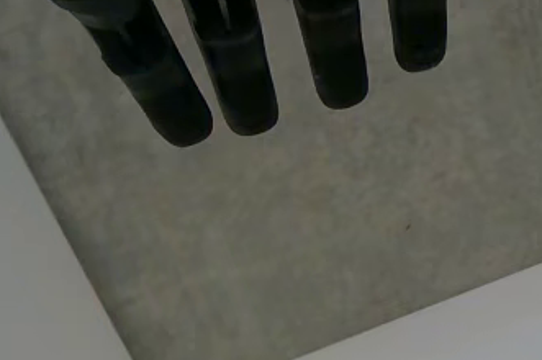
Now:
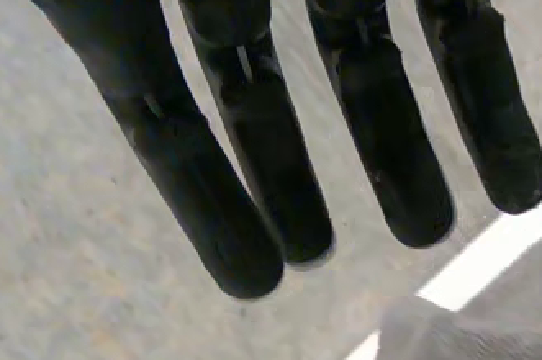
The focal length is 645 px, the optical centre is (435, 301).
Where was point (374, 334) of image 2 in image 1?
[495, 281]
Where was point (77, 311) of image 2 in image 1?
[296, 182]
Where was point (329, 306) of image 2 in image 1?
[472, 248]
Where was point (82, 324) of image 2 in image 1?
[295, 193]
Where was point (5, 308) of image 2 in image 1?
[249, 161]
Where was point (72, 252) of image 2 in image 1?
[309, 138]
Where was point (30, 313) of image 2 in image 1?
[264, 171]
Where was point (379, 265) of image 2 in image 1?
[521, 232]
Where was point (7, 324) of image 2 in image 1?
[246, 173]
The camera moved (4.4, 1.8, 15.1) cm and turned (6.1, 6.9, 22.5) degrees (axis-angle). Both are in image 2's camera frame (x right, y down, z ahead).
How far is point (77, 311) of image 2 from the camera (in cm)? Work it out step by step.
In image 1: (296, 182)
Lens distortion: small
With the camera's turn undone = (296, 182) rotated by (-6.1, -6.9, -22.5) degrees = (193, 326)
Parallax in x = 193 - 77 = 116 px
Pixels from centre = 193 - 435 = -242 px
Depth = (focal length · move right - pixels from centre · move ahead) / parallax = (645 · 4.4 - (-242) · 15.1) / 116 = (2838 - (-3654.2)) / 116 = 6492.2 / 116 = 56.0 cm
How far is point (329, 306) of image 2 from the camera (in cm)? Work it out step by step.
In image 1: (472, 248)
Lens distortion: small
With the camera's turn undone = (472, 248) rotated by (-6.1, -6.9, -22.5) degrees = (386, 320)
Parallax in x = 386 - 329 = 57 px
Pixels from centre = 386 - 435 = -49 px
Depth = (focal length · move right - pixels from centre · move ahead) / parallax = (645 · 4.4 - (-49) · 15.1) / 57 = (2838 - (-739.9)) / 57 = 3577.9 / 57 = 62.8 cm
